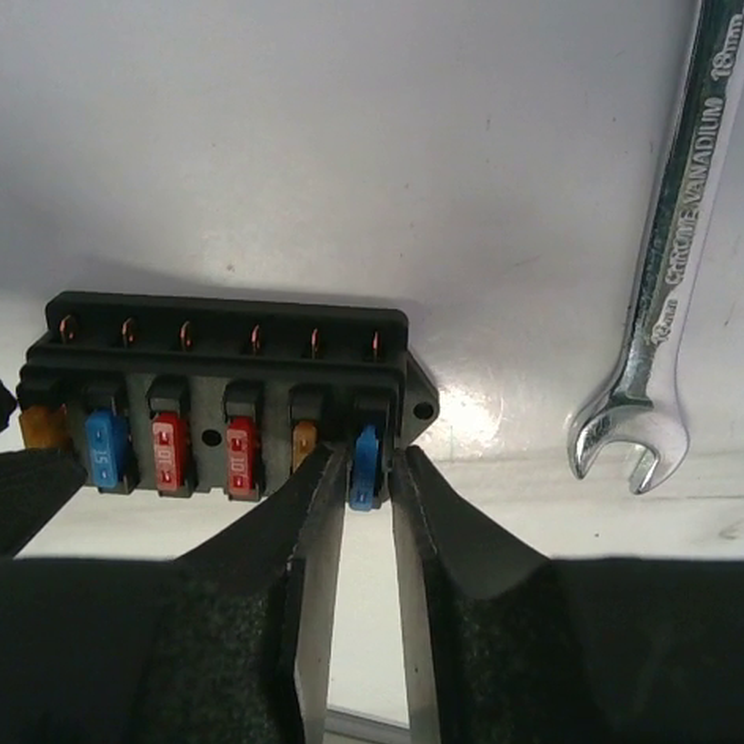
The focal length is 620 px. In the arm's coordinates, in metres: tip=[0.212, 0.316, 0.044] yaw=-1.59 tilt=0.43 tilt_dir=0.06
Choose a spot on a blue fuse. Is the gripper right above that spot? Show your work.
Blue fuse: at (366, 448)
Spot straight below the gripper: (356, 456)
Error right in the image ~ 0.003 m
Error up in the image ~ 0.002 m
Image right, in the arm's axes = (cos(yaw), sin(yaw)) = (cos(-1.59), sin(-1.59)) = (-0.019, -1.000)
Image up, in the arm's axes = (-sin(yaw), cos(yaw)) = (1.000, -0.019)
Move = error right * image right + error up * image up = 0.003 * (-0.019, -1.000) + 0.002 * (1.000, -0.019) = (0.002, -0.003) m
Goal = tip + move = (0.212, 0.316) + (0.002, -0.003) = (0.214, 0.313) m
Length of the move = sqrt(0.002**2 + (-0.003)**2) = 0.004 m
Lined up (within 0.02 m)? 0.004 < 0.02, so yes
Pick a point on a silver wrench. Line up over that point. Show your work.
Silver wrench: at (636, 409)
Spot straight below the gripper: (356, 456)
Error right in the image ~ 0.077 m
Error up in the image ~ -0.003 m
Image right, in the arm's axes = (cos(yaw), sin(yaw)) = (cos(-1.59), sin(-1.59)) = (-0.019, -1.000)
Image up, in the arm's axes = (-sin(yaw), cos(yaw)) = (1.000, -0.019)
Move = error right * image right + error up * image up = 0.077 * (-0.019, -1.000) + (-0.003) * (1.000, -0.019) = (-0.004, -0.077) m
Goal = tip + move = (0.212, 0.316) + (-0.004, -0.077) = (0.208, 0.239) m
Length of the move = sqrt((-0.004)**2 + (-0.077)**2) = 0.077 m
Already lined up (within 0.02 m)? 0.077 >= 0.02, so no
